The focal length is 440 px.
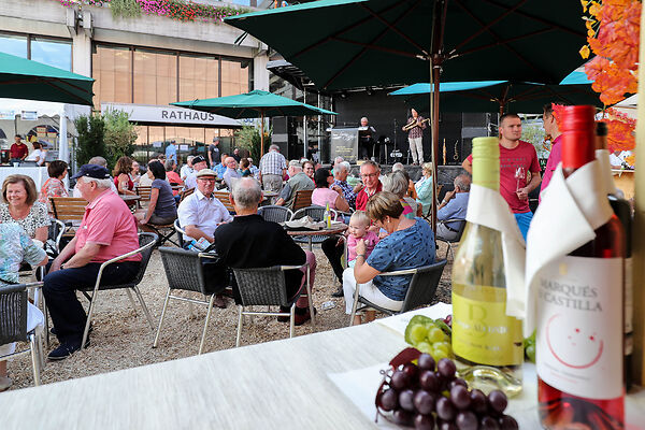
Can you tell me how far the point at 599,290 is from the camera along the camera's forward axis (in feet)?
1.64

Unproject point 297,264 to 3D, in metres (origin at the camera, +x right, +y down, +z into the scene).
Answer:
(-0.19, 0.37, 3.30)

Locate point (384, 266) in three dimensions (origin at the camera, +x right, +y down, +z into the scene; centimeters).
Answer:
(40, 33, 286)

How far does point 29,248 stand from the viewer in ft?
10.2

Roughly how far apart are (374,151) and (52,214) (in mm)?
12855

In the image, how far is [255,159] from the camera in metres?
17.1

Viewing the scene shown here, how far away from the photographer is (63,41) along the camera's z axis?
19250 mm

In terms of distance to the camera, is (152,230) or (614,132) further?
(152,230)

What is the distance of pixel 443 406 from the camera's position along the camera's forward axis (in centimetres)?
53

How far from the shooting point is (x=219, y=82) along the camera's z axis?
22547 millimetres

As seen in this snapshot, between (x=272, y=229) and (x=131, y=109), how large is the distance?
19.6 meters

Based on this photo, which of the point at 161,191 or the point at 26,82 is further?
the point at 161,191

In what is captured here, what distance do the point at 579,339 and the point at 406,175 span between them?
4.66 metres

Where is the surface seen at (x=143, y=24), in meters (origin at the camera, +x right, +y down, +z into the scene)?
(-7.94, -8.46, 19.52)

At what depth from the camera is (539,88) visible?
6883mm

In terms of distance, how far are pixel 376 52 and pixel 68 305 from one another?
385 cm

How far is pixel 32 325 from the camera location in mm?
2711

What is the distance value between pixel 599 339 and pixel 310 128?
17423 millimetres

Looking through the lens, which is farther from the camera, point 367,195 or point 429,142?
point 429,142

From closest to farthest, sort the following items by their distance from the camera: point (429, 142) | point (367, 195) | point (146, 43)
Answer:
point (367, 195)
point (429, 142)
point (146, 43)

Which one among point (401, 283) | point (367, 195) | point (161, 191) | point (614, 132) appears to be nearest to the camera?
point (614, 132)

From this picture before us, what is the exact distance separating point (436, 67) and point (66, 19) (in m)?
19.6

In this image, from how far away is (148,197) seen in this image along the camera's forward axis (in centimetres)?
851
